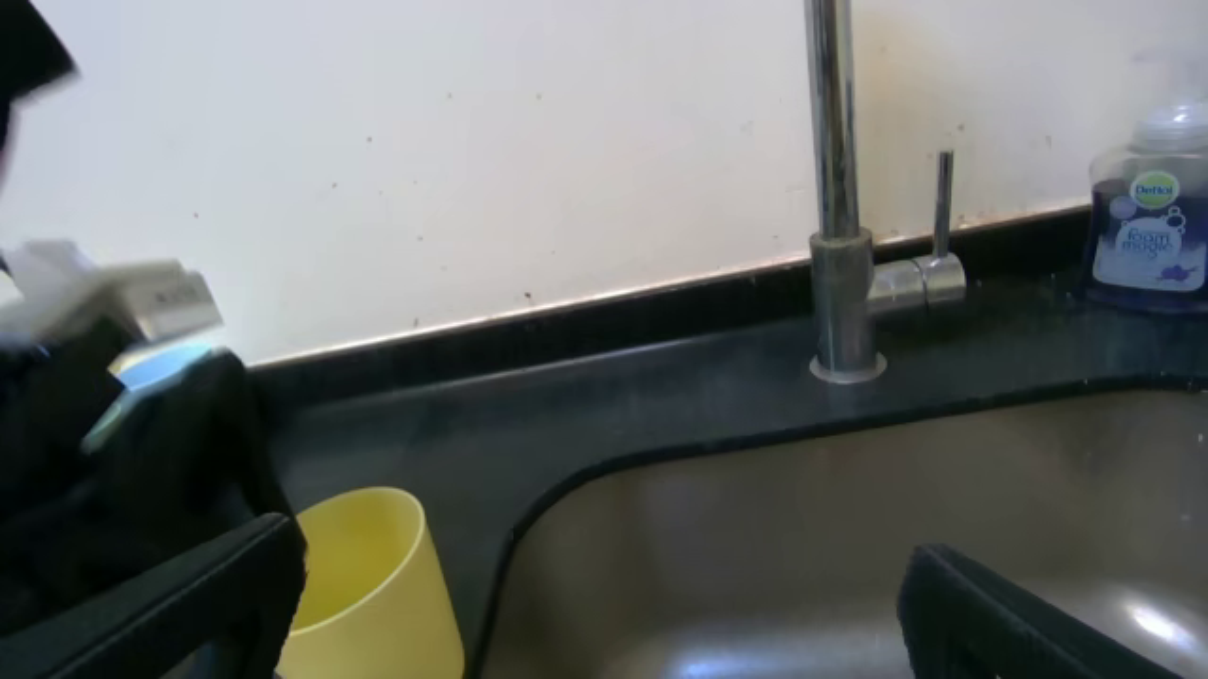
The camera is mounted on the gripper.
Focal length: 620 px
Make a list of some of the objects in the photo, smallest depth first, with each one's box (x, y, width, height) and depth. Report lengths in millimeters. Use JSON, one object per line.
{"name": "yellow cup", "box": [277, 489, 187, 190], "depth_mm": 210}
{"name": "metal faucet", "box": [806, 0, 160, 385], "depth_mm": 375}
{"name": "soap dispenser bottle", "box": [1082, 57, 126, 256], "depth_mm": 391}
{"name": "metal sink", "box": [483, 392, 725, 287], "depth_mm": 394}

